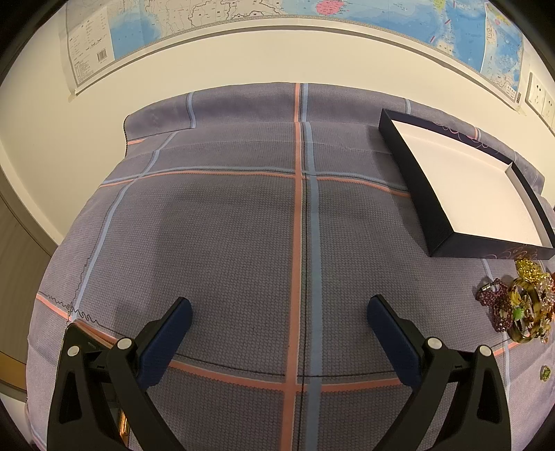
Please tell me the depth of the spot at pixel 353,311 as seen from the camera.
Around 0.109 m
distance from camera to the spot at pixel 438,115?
Around 0.231 m
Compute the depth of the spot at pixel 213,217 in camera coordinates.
Around 0.148 m
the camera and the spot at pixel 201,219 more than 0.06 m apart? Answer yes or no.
Yes
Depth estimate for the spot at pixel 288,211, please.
Around 0.150 m
